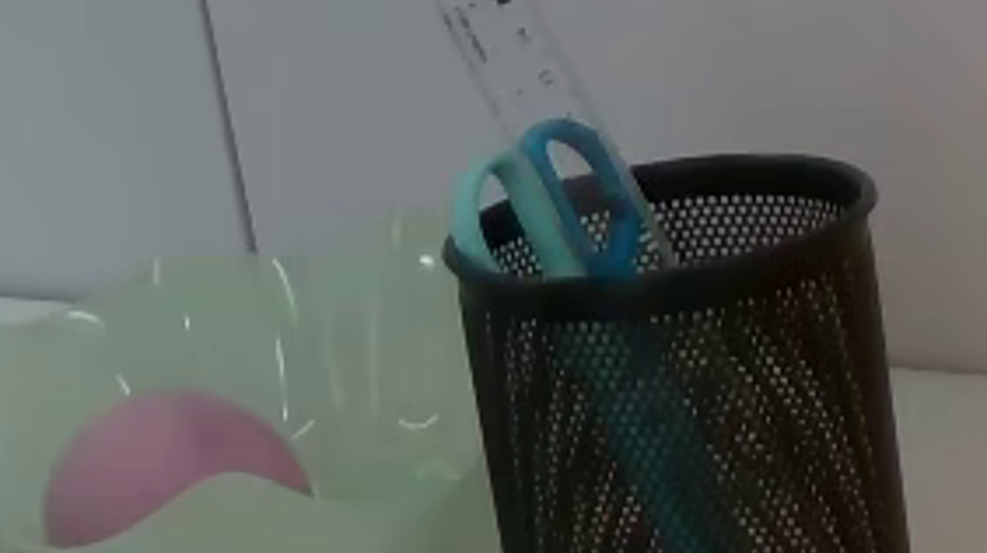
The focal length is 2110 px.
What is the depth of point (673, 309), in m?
0.382
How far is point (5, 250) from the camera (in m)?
0.870
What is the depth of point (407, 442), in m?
0.613
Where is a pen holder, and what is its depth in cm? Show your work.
Pixel: (726, 365)
Edges: (494, 494), (895, 453)
Size in the image = sqrt((895 - 494)**2 + (494 - 453)**2) = 403 px
Actual size ~ 7.7 cm
Distance from the camera = focal length * actual size / size in the image = 2110 * 7.7 / 403 = 40.3 cm
